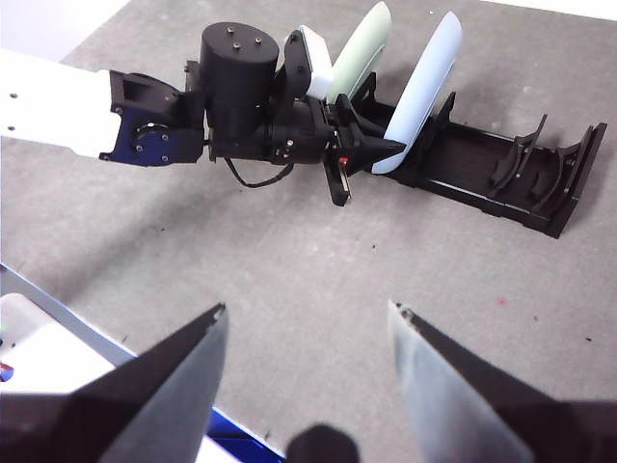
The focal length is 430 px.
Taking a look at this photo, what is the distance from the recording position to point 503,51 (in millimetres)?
689

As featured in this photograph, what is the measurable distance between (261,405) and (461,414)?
1.387 ft

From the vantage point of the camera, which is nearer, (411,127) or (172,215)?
(411,127)

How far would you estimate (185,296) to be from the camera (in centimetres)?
55.5

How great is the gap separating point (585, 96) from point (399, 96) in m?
0.26

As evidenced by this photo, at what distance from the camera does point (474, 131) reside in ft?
1.94

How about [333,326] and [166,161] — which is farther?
[333,326]

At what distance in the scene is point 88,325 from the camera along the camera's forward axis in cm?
55.9

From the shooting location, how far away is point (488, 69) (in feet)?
2.21

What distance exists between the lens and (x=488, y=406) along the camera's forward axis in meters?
0.08

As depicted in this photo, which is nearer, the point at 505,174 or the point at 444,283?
the point at 444,283

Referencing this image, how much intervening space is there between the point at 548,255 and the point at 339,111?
294mm

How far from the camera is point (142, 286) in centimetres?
57.4

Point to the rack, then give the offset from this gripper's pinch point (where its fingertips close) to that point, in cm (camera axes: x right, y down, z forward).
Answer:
(501, 184), offset (22.8, -8.2, 40.1)

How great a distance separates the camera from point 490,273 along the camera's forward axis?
1.662ft

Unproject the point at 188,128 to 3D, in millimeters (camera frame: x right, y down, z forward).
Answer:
(-115, -91, 392)

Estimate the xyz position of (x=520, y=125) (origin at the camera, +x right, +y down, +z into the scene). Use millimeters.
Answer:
(284, -146, 610)

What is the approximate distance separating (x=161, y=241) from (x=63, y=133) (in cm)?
27.2
